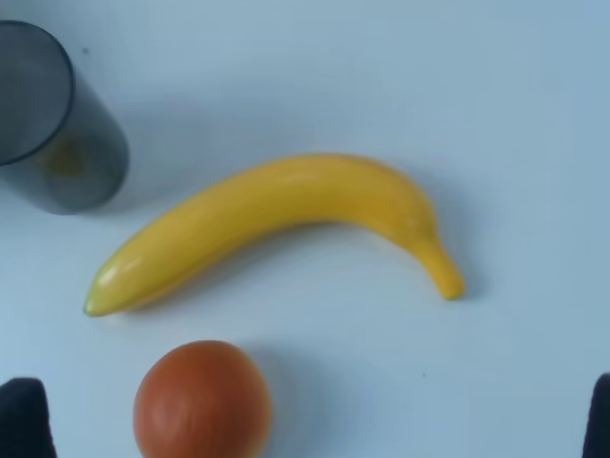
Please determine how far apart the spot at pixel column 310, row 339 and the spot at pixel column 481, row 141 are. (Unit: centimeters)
The distance is about 15.1 centimeters.
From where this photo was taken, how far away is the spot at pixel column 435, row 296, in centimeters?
Maybe 37.9 centimeters.
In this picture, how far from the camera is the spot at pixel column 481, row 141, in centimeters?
Close to 40.1 centimeters.
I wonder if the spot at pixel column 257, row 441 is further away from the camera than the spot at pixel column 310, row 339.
no
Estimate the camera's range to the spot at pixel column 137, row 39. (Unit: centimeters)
The spot at pixel column 137, row 39 sits about 42.4 centimeters away.
